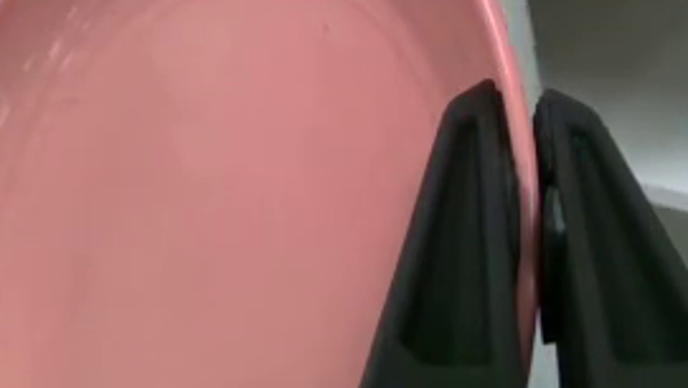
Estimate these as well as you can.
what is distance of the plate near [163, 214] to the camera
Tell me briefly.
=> 0.176 m.
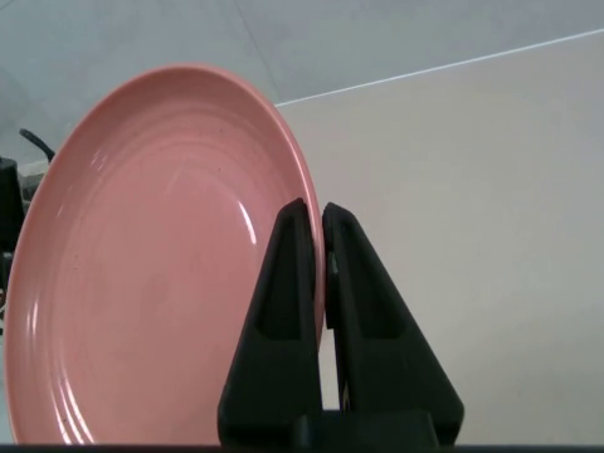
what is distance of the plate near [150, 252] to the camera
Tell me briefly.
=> 0.172 m.
